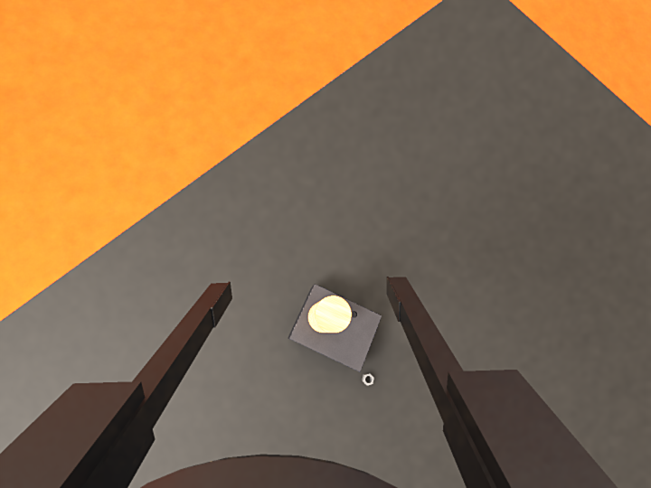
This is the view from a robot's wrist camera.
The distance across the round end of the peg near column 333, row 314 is 1.0 inches.
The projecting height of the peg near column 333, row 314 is 2.1 inches.
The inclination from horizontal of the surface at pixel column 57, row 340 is 0 deg.
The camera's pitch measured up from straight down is 17 deg.
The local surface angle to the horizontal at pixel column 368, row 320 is 0 deg.
